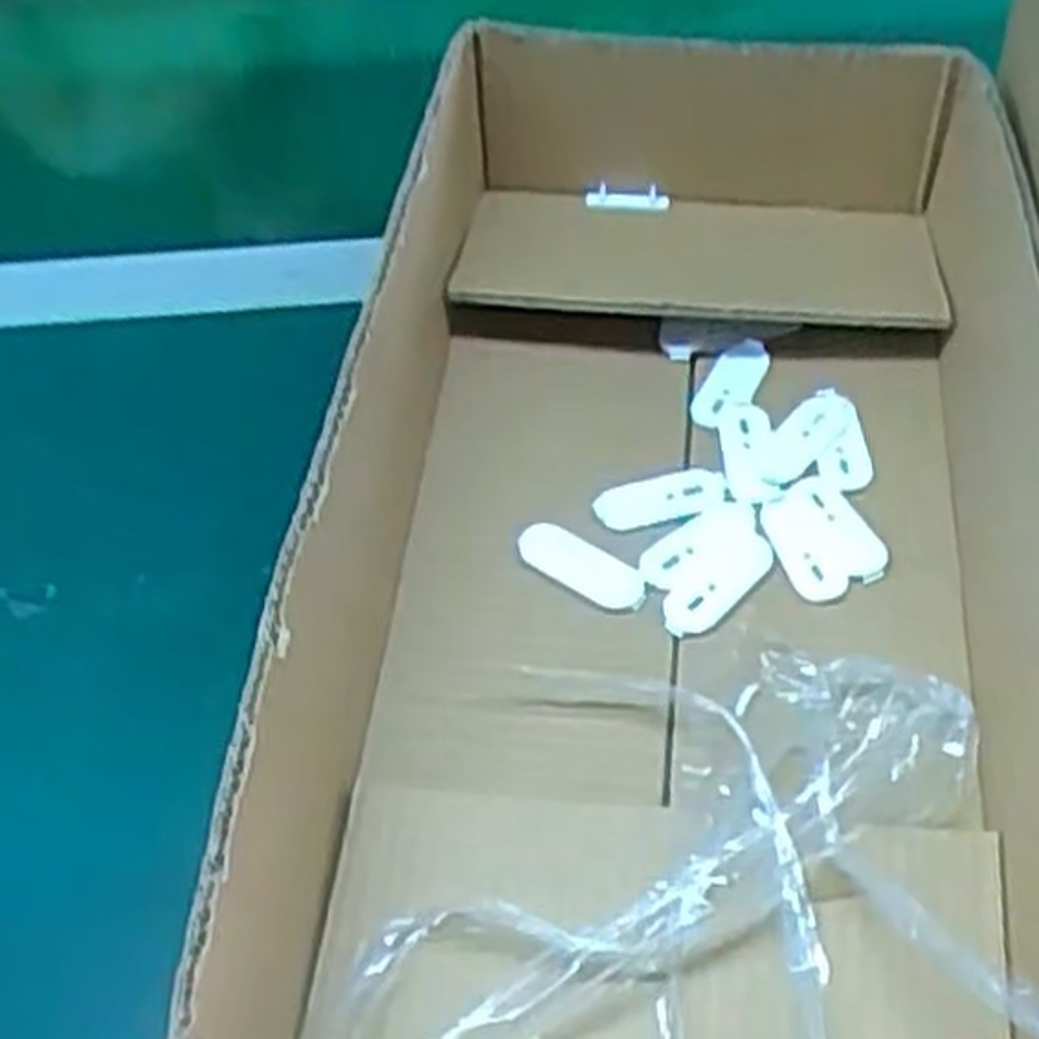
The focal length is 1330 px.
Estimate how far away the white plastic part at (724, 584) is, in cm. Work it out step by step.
Edge pixels: (759, 534), (667, 630)
Actual span ~ 4.6 cm
Apparent span = sqrt((759 - 667)**2 + (630 - 534)**2) = 133 px
Depth = focal length * actual span / apparent span = 1330 * 4.6 / 133 = 46.0 cm
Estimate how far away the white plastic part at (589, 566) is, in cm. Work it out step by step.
Edge pixels: (521, 531), (643, 602)
Actual span ~ 5.0 cm
Apparent span = sqrt((643 - 521)**2 + (602 - 531)**2) = 141 px
Depth = focal length * actual span / apparent span = 1330 * 5.0 / 141 = 47.2 cm
